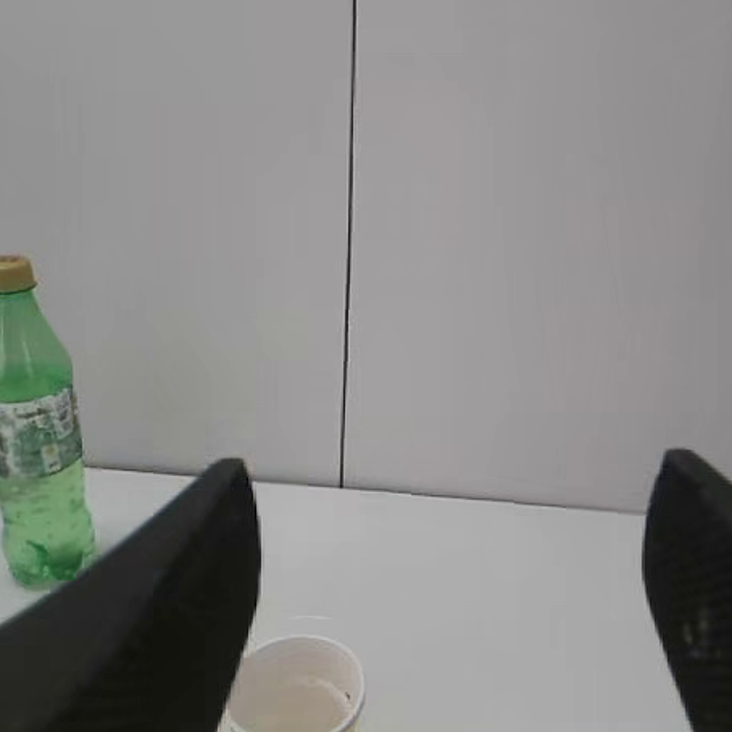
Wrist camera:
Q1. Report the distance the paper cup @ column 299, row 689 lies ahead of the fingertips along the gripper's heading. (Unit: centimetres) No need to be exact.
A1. Roughly 22 cm.

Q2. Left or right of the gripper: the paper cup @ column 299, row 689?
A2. Left, I think.

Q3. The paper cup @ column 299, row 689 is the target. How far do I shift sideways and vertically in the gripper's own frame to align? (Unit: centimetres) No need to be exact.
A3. Go 8 cm to the left and 27 cm down.

